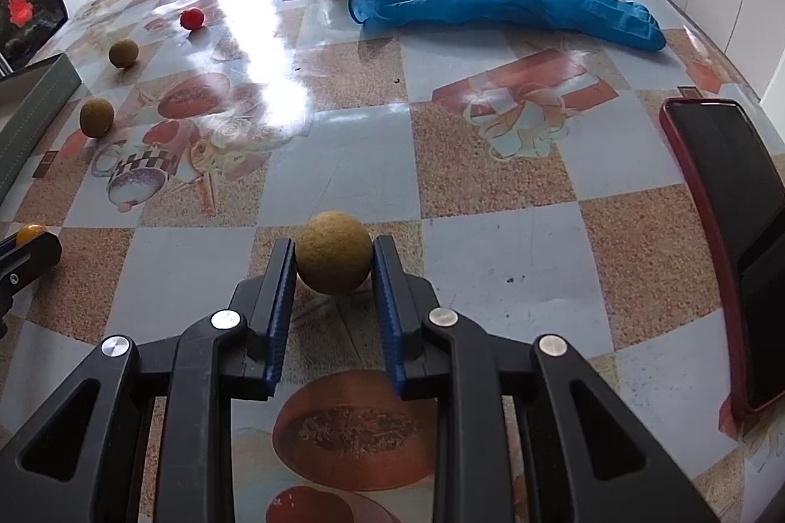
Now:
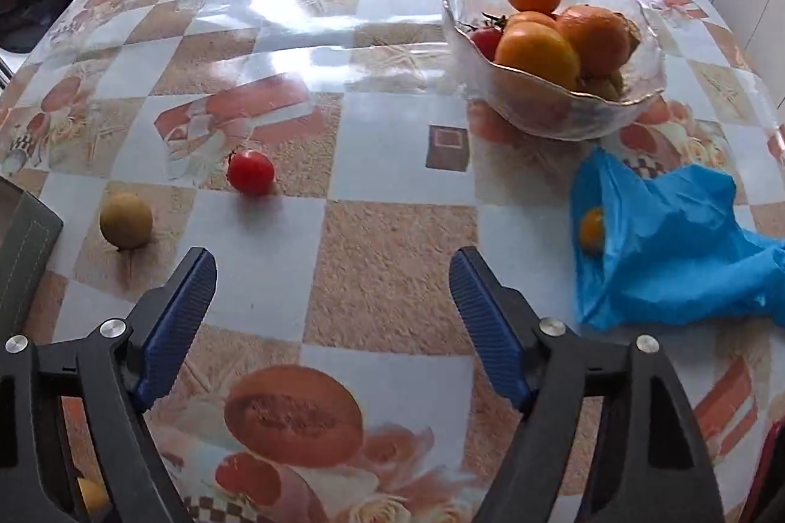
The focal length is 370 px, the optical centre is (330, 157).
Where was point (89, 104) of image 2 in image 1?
[100, 37]
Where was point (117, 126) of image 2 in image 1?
[119, 38]
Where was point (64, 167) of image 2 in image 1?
[83, 63]
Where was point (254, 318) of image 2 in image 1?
[183, 68]
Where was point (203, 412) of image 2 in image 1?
[144, 113]
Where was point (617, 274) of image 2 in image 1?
out of view
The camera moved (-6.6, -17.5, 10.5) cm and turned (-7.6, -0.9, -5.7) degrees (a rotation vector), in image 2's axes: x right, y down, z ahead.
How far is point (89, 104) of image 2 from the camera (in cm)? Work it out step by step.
In image 1: (100, 37)
Lens distortion: too large to triangulate
Depth ≈ 23.5 cm
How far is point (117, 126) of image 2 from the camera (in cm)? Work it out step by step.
In image 1: (119, 38)
Lens distortion: too large to triangulate
Depth ≈ 21.5 cm
